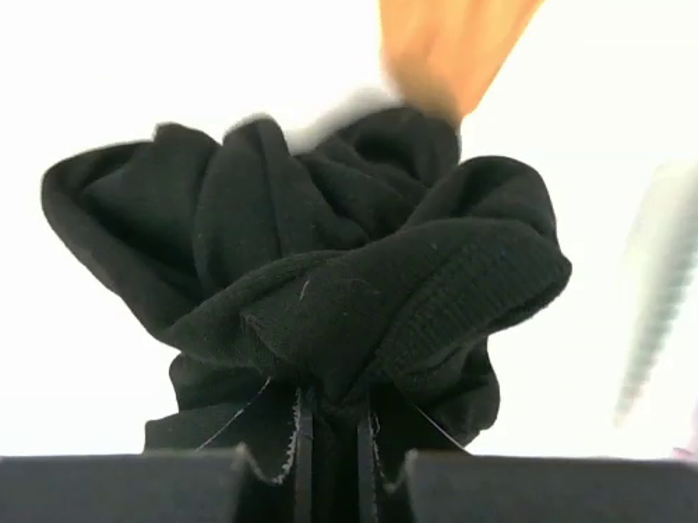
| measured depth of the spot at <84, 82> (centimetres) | 37.9 |
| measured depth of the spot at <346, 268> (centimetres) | 11.3 |
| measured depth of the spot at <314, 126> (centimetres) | 37.5 |
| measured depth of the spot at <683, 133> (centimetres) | 36.9 |
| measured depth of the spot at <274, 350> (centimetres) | 11.2 |
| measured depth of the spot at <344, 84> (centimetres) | 37.4 |
